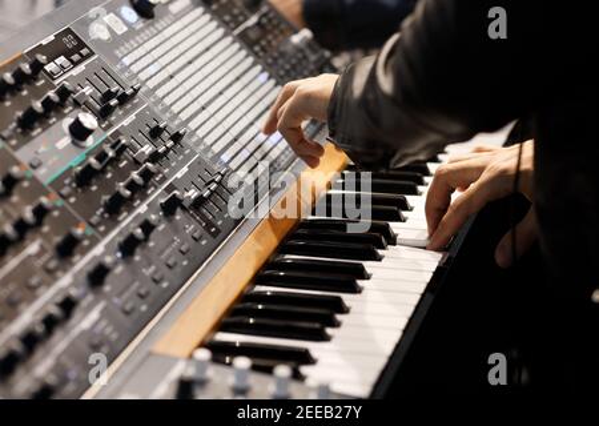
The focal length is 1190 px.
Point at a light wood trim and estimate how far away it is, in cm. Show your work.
Pixel: (245, 264)
Edges: (165, 354), (341, 152)
Apparent size = √((341 − 165)² + (354 − 152)²) = 268 px
True size ≈ 22.2 cm
Depth = focal length × true size ÷ apparent size = 1190 × 22.2 ÷ 268 = 98.6 cm
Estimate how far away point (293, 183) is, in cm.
113.2
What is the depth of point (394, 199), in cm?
114.8
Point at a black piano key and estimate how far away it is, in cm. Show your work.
Pixel: (276, 329)
Edges: (221, 324), (328, 333)
Apparent size = √((328 − 221)² + (333 − 324)²) = 107 px
True size ≈ 8.6 cm
Depth = focal length × true size ÷ apparent size = 1190 × 8.6 ÷ 107 = 95.6 cm
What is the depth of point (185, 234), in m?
1.003
